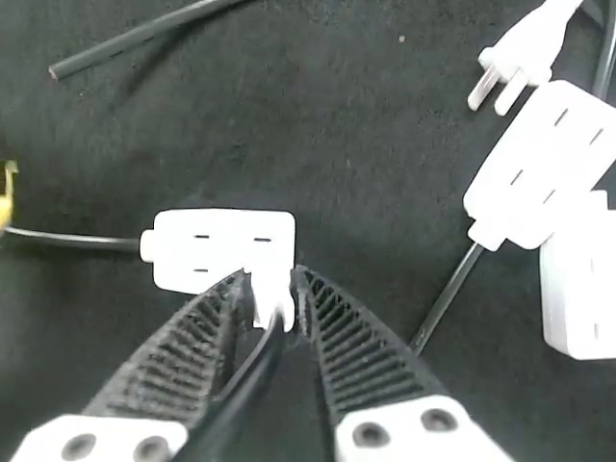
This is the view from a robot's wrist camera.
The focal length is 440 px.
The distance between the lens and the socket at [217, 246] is 5.7 in.
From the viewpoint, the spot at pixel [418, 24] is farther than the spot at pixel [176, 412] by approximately 3.2 in.
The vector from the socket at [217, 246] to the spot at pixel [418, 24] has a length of 4.3 in.
